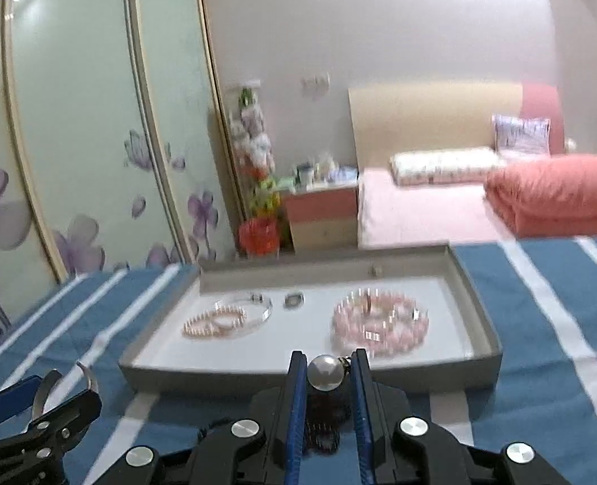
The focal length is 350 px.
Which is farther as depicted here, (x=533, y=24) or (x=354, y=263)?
(x=533, y=24)

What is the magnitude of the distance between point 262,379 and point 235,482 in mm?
195

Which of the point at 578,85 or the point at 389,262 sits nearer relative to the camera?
the point at 389,262

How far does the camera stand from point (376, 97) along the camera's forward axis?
2077 mm

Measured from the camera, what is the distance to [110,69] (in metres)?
1.249

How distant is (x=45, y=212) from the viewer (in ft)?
3.078

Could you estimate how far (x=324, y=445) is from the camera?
0.684 ft

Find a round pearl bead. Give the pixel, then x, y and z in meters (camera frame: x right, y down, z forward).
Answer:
[322,372], at (0.008, 0.046, 0.117)

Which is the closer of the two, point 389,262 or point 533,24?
point 389,262

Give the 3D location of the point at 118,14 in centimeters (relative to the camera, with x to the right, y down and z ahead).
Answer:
(-88.5, -110.9, 124.2)

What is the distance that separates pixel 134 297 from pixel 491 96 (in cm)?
230.7

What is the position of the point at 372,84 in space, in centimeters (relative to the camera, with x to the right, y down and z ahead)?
(46.8, -105.8, 210.2)

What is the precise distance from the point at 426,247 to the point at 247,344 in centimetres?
23.6

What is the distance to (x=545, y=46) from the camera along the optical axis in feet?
5.569

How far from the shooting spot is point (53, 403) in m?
0.284

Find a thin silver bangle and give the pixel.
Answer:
(253, 311)

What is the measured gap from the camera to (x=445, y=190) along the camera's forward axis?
65.56 inches

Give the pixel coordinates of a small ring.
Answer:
(294,300)

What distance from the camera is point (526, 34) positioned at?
1.707 meters

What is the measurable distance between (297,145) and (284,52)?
2.195 ft

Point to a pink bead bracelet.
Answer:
[211, 326]
